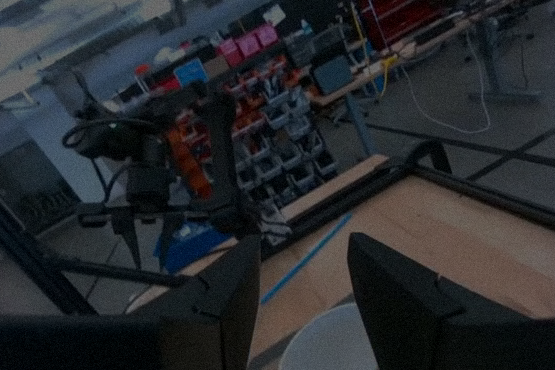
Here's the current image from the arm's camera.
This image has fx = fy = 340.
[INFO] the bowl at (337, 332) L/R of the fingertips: right
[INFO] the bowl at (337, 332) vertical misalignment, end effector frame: down: 9in
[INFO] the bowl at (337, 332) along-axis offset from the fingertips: 8in
